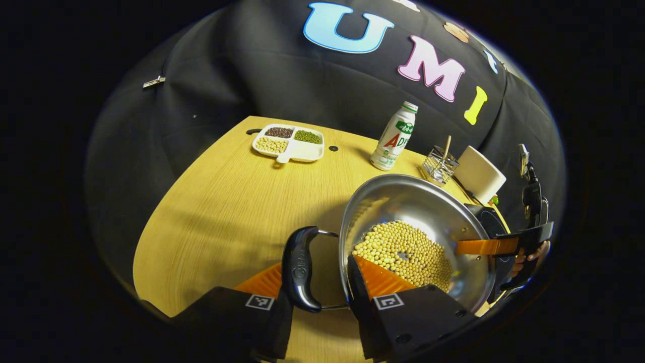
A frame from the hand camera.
When the spot at column 429, row 165 and the wooden worktop at column 227, row 202 are compared by camera distance, the farther is the spot at column 429, row 165.
Measured point to point, the wooden worktop at column 227, row 202 and the spot at column 435, row 165 are 21 inches apart.
Given the black side handle at column 298, row 268 and the steel pot at column 418, row 237, the farther one from the lens is the steel pot.
